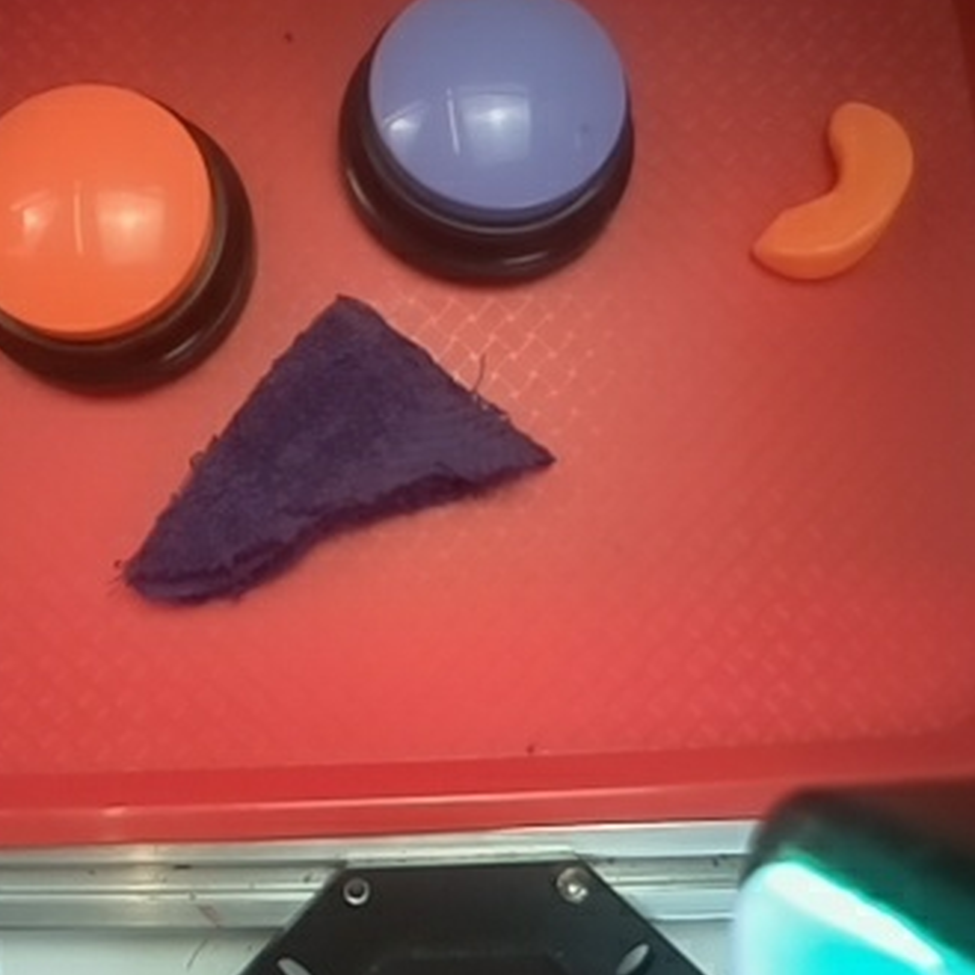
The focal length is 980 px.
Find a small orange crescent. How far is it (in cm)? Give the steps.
Position in the image: (840, 197)
Endpoints: (794, 279), (892, 117)
Span in pixels = sqrt((892 - 794)^2 + (279 - 117)^2) = 189 px
True span: about 5.8 cm
Distance from the camera = focal length * true span / span in pixels = 980 * 5.8 / 189 = 30.1 cm
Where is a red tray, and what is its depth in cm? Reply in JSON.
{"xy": [371, 789], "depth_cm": 27.4}
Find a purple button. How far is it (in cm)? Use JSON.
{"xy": [490, 111], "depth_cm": 26.0}
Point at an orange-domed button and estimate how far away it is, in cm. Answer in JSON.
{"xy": [93, 223], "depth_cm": 25.2}
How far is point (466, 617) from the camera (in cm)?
28.6
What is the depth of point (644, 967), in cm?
26.2
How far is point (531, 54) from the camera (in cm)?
26.0
